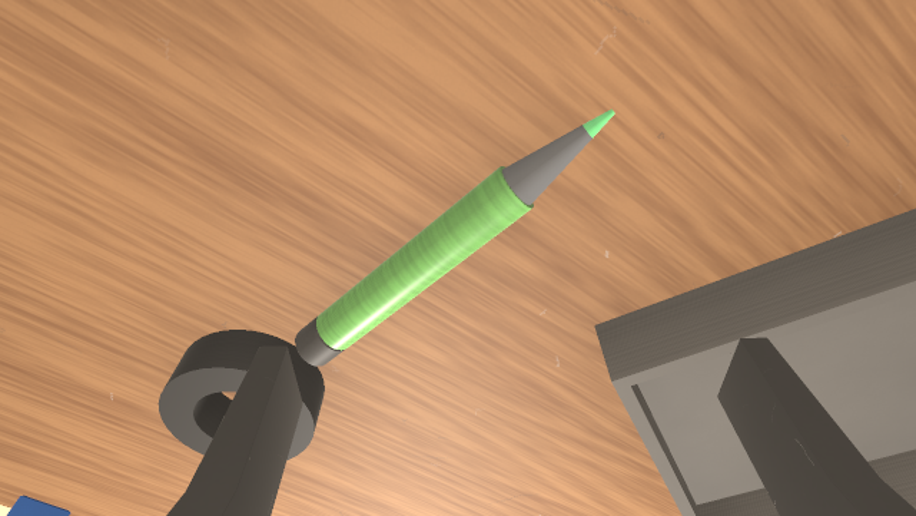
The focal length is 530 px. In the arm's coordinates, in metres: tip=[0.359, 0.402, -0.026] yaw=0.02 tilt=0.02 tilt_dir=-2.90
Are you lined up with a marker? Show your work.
Marker: at (441, 245)
Where the gripper would land: (494, 208)
Gap right in the picture ≈ -0.016 m
Gap up in the picture ≈ -0.013 m
Picture right, in the arm's axes = (cos(yaw), sin(yaw)) = (cos(0.02), sin(0.02)) = (1.000, 0.020)
Picture up, in the arm's axes = (-sin(yaw), cos(yaw)) = (-0.020, 1.000)
Move = gap right * picture right + gap up * picture up = -0.016 * (1.000, 0.020) + (-0.013) * (-0.020, 1.000) = (-0.016, -0.013) m
Goal = tip + move = (0.359, 0.402) + (-0.016, -0.013) = (0.343, 0.389) m
Distance to move = sqrt((-0.016)^2 + (-0.013)^2) = 0.021 m
Lined up (within 0.02 m)? 0.021 >= 0.02, so no
